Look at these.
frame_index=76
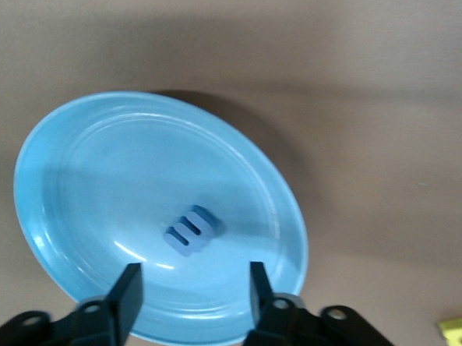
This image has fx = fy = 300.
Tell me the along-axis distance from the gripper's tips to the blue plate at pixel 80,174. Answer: Approximately 4.9 cm.
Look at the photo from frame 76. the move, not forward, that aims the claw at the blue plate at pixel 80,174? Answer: 8.3 cm left and 4.9 cm up.
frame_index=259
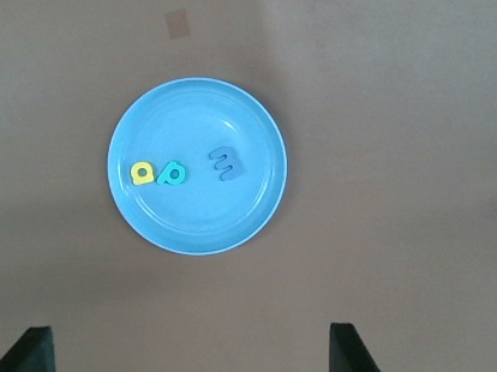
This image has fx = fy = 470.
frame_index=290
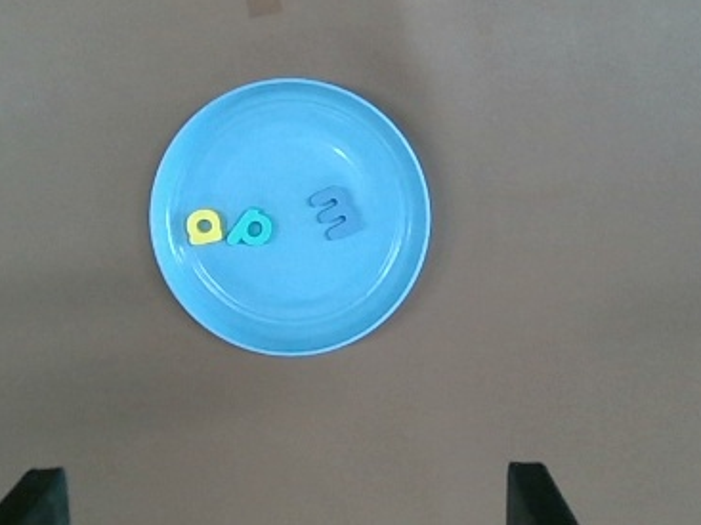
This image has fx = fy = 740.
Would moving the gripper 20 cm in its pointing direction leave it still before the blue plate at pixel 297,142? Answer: Yes.
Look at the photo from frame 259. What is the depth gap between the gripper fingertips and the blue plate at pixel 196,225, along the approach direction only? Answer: Approximately 37.3 cm.
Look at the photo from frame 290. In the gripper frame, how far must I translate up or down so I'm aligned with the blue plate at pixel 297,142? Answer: 7.0 cm up.
